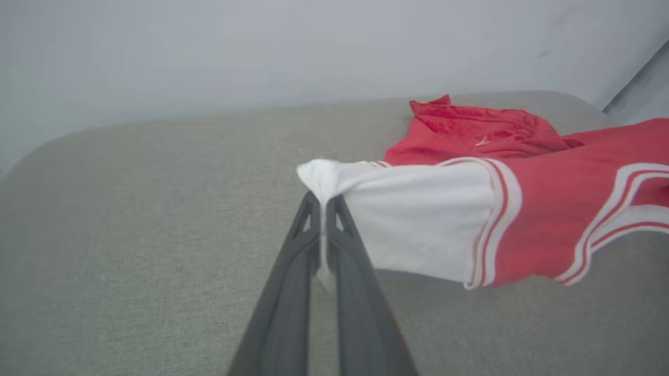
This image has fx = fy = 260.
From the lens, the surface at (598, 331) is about 233 millimeters away.
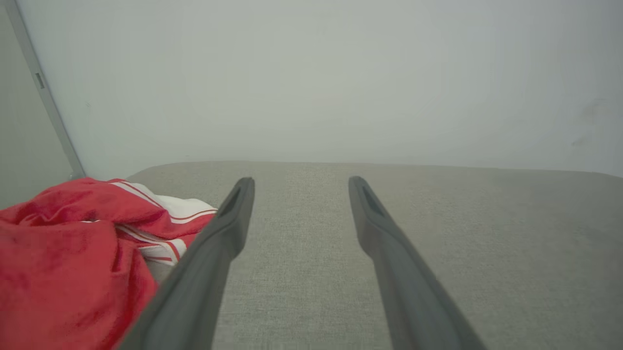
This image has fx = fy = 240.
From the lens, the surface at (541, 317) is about 202 millimeters away.
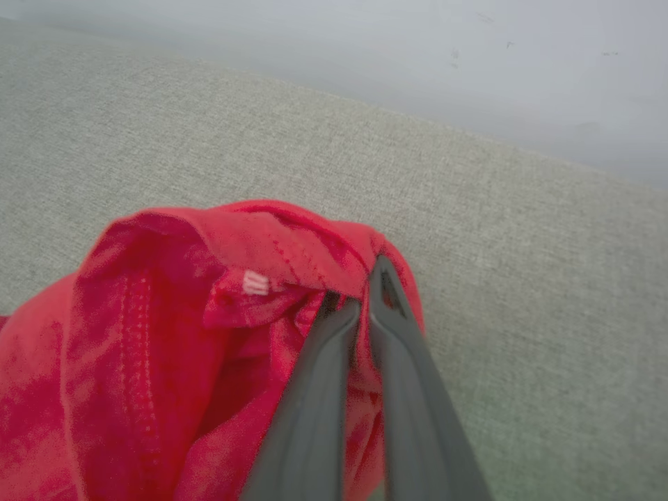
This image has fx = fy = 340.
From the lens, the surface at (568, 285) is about 135 millimeters away.
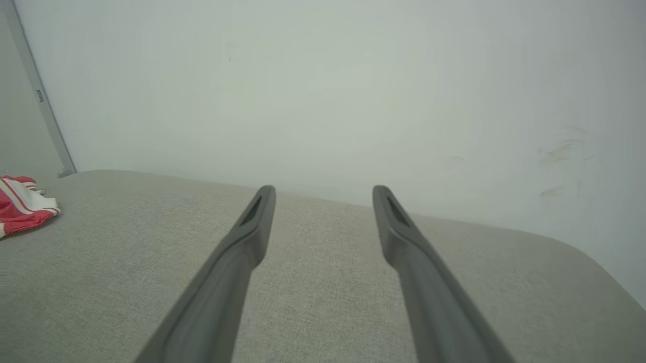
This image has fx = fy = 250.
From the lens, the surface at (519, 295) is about 295 millimeters away.
